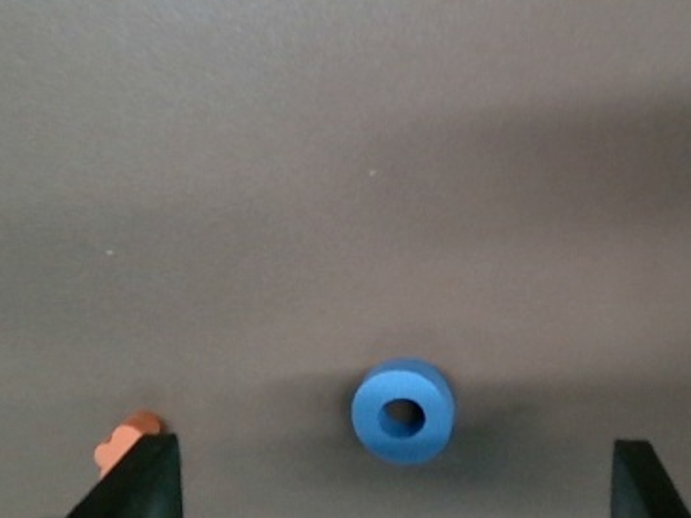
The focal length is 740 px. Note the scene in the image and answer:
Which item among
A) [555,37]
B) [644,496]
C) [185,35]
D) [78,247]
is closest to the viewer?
[644,496]

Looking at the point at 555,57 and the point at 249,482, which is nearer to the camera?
the point at 555,57

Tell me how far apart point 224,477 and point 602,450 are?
0.329 feet

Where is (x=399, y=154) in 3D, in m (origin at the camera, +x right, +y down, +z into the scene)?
(0.013, -0.024, 0.170)

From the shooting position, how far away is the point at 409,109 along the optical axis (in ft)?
0.546

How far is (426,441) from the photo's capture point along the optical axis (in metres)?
0.181

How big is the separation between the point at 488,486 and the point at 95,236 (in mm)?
119

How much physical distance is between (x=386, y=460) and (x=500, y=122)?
9.2 cm

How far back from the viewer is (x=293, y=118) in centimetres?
17.5

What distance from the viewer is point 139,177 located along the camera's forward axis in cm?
18.9

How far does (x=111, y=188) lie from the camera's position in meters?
0.192

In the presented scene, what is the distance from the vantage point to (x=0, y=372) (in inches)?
8.58

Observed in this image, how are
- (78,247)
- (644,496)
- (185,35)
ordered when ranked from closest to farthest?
(644,496)
(185,35)
(78,247)

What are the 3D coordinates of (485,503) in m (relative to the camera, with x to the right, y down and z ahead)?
(0.036, 0.063, 0.192)

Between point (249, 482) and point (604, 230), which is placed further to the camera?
point (249, 482)

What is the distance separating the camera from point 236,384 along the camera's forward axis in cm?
20.0

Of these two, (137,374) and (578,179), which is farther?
(137,374)

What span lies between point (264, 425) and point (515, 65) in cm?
11.3

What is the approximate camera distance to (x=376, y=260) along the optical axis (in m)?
0.180

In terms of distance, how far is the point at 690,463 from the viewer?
174mm

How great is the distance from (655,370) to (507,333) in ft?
0.119

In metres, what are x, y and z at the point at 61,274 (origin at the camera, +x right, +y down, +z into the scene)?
(-0.073, 0.003, 0.204)

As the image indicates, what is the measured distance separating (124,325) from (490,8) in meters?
0.124
